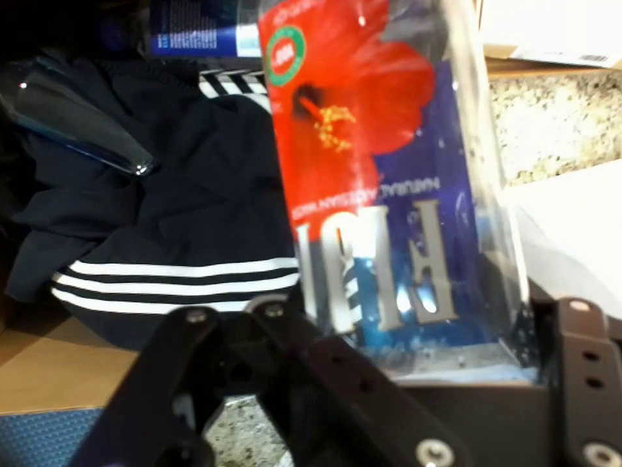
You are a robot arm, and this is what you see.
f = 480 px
[request] Is the blue label at 194,28 or is the point at 335,216 the farther one from the camera?
[reply] blue label at 194,28
[request] Is the dark striped garment at 194,181 or is the point at 530,162 the farther one from the camera?
[reply] point at 530,162
[request] Is the point at 34,280 or is the point at 575,126 the farther one from the camera?
[reply] point at 575,126
